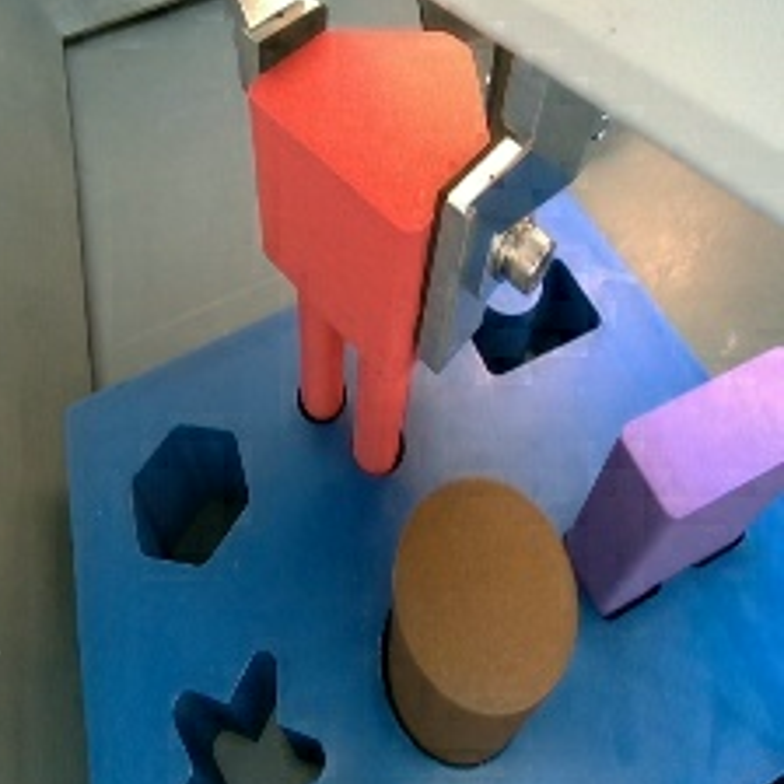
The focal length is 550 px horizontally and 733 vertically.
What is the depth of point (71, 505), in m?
0.197
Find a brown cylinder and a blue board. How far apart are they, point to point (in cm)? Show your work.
Brown cylinder: pixel (484, 624), depth ≈ 11.9 cm
Blue board: pixel (680, 698), depth ≈ 15.4 cm
Difference across the image ≈ 7.2 cm
Depth difference = 15.4 - 11.9 = 3.5 cm
Distance = sqrt(difference across the image^2 + depth difference^2) = sqrt(7.2^2 + 3.5^2) = 8.0 cm
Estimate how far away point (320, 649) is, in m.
0.168
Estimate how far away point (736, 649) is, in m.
0.159
